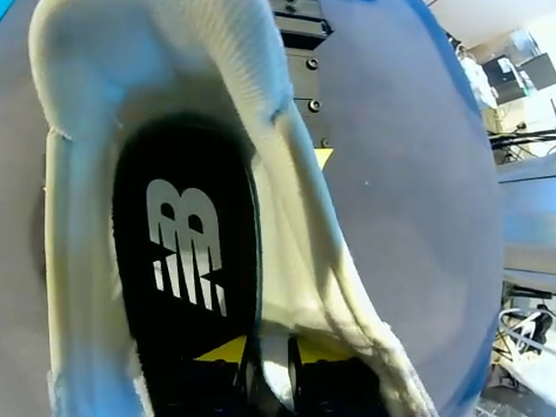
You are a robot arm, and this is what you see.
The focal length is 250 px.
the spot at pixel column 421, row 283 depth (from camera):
6.9in
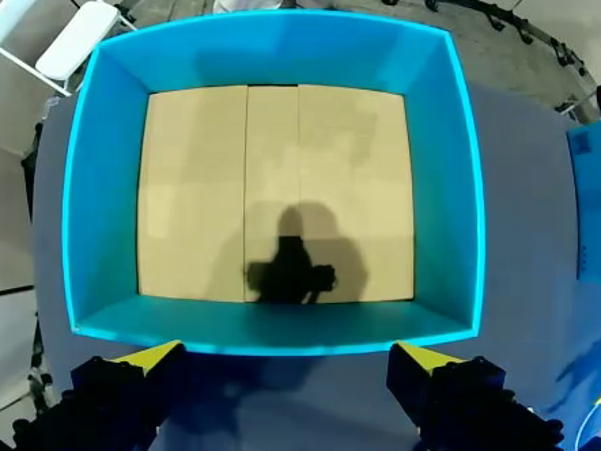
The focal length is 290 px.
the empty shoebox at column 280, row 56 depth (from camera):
11.2in
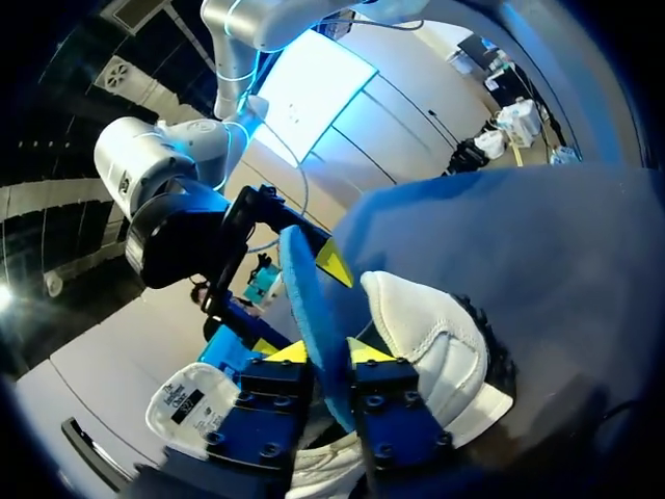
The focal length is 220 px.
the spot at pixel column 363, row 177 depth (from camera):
79.5in
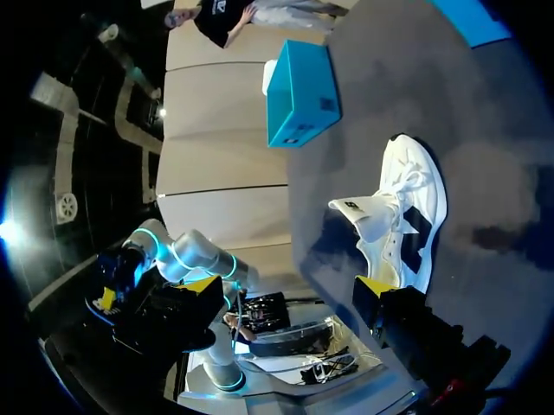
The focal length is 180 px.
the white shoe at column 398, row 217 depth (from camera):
8.1in
